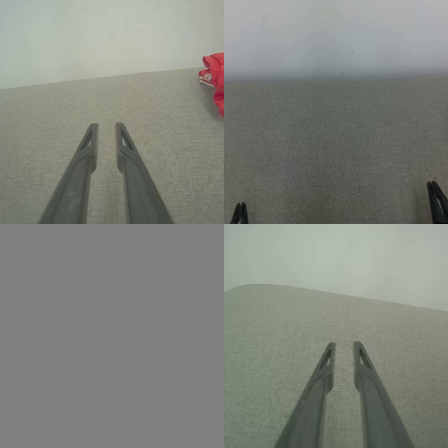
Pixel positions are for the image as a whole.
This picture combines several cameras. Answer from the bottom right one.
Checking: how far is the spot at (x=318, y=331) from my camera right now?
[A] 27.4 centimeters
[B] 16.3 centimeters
A
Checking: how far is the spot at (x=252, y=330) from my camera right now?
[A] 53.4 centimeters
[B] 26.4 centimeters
B
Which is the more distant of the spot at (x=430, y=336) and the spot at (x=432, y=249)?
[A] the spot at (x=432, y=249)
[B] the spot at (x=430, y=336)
A
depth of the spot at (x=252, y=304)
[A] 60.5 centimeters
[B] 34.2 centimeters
B
